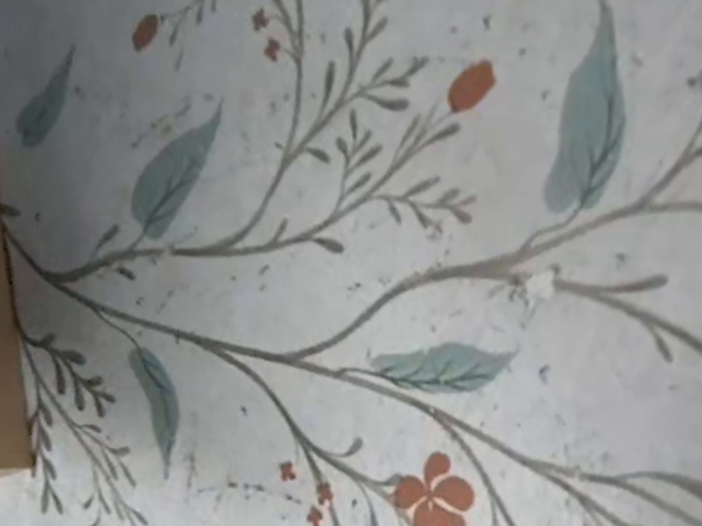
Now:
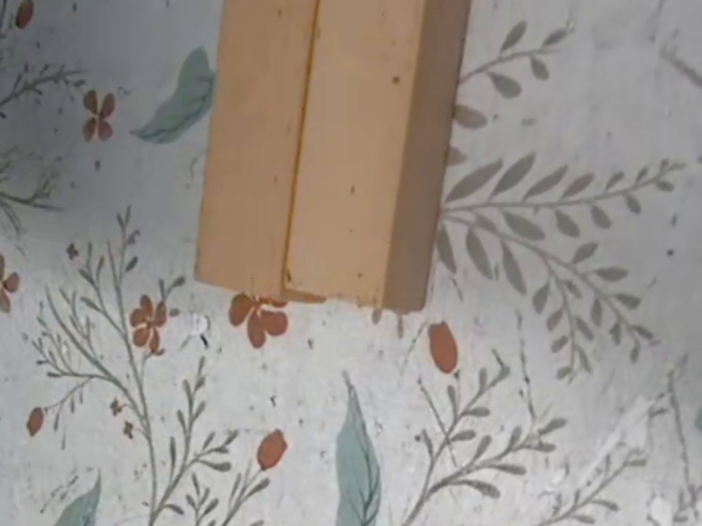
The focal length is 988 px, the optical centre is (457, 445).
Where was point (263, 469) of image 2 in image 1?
[454, 111]
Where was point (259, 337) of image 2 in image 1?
out of view
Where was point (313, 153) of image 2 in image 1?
out of view
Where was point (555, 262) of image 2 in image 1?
out of view
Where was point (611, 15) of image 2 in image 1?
out of view
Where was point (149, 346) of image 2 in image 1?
out of view
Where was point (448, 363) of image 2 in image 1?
out of view
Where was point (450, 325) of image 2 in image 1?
out of view
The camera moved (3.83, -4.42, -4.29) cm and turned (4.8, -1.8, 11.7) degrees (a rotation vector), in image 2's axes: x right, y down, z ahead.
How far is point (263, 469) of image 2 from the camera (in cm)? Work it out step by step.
In image 1: (454, 111)
Lens distortion: small, but non-square pixels can throw off triangulation
Depth by eye ≈ 21.7 cm
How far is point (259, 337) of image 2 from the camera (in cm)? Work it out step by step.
In image 1: out of view, so can't triangulate
Depth by eye ≈ 21.5 cm
